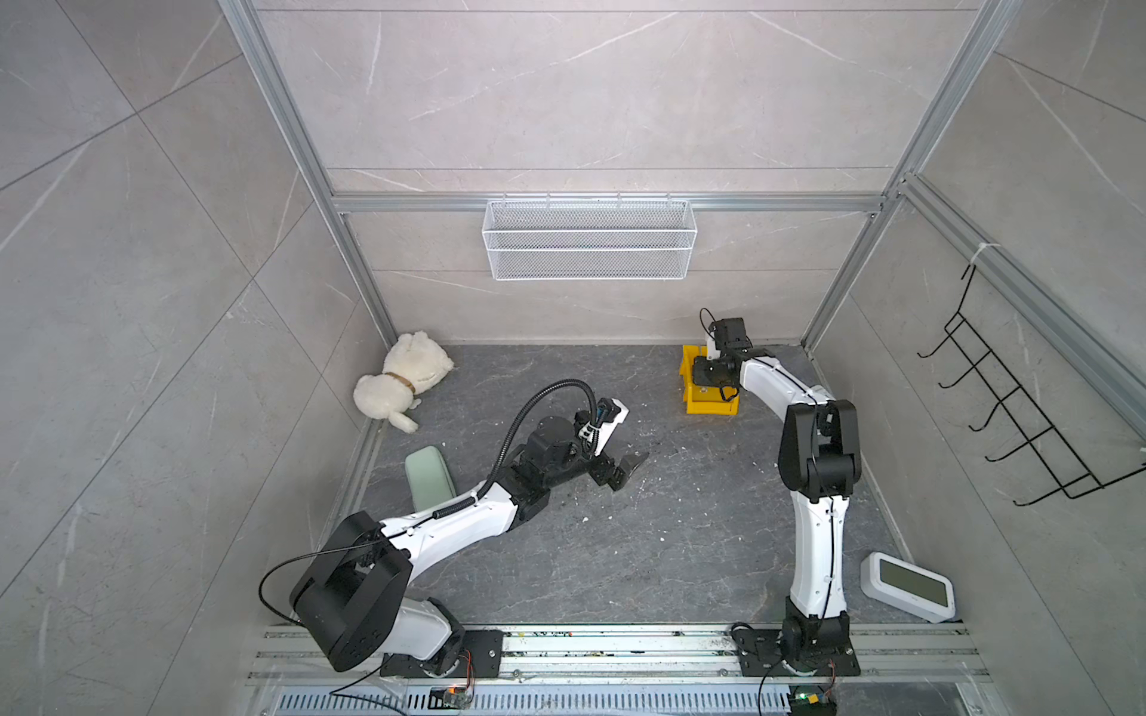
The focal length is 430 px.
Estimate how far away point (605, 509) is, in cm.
92.4
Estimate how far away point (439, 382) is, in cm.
110.3
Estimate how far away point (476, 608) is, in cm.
80.3
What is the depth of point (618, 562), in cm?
85.4
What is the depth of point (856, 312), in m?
1.080
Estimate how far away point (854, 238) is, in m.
1.028
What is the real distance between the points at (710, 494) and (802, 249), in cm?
62.7
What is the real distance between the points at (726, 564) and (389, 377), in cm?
84.6
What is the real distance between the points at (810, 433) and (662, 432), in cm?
46.2
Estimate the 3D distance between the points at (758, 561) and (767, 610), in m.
0.087
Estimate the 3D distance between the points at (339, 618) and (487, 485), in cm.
21.3
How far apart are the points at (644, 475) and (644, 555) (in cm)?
17.5
